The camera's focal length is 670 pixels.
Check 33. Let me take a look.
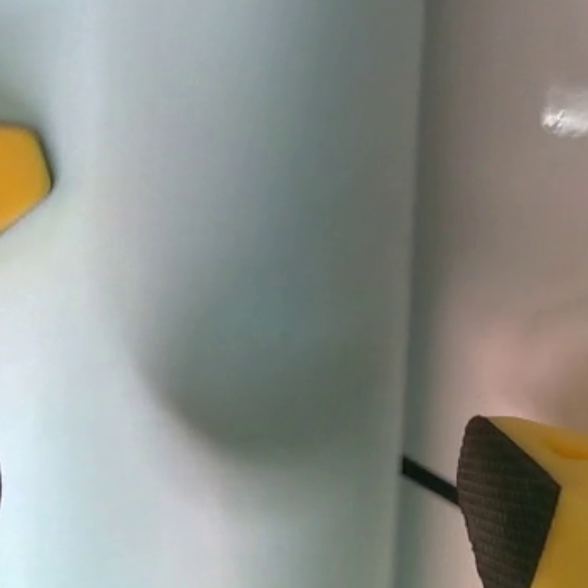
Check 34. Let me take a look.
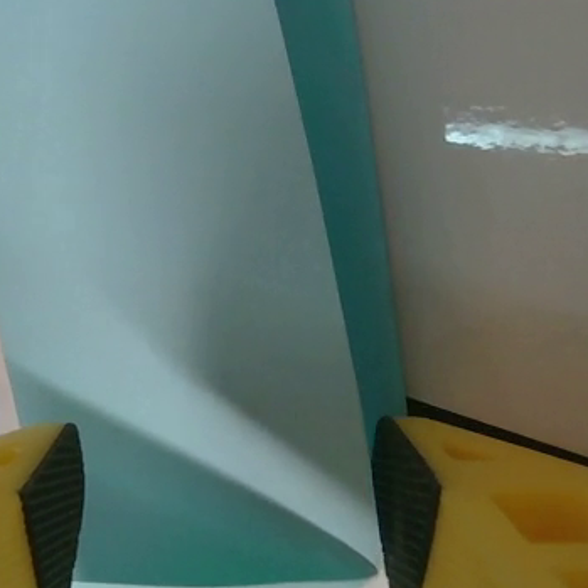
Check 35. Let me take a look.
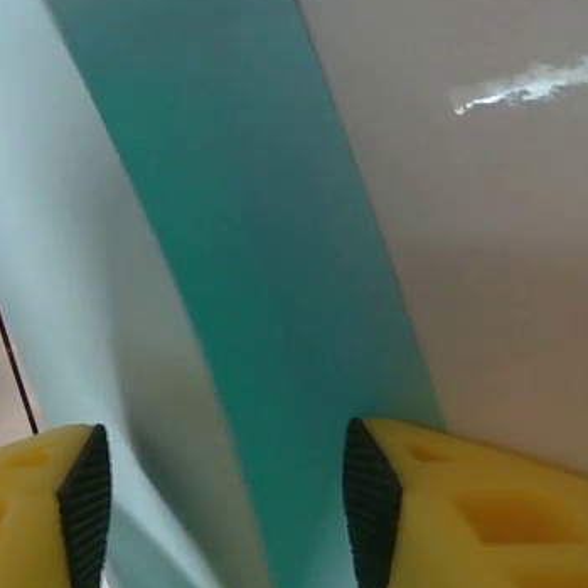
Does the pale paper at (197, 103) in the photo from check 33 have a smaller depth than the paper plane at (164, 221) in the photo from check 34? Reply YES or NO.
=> NO.
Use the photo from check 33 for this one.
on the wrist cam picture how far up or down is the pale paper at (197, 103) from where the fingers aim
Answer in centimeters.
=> Up 3.5 cm.
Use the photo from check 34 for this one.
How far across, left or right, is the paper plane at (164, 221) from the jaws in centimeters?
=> Left 1.0 cm.
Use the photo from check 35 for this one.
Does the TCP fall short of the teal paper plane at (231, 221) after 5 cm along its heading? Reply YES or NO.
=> NO.
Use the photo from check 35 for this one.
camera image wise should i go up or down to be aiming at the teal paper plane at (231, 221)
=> Up.
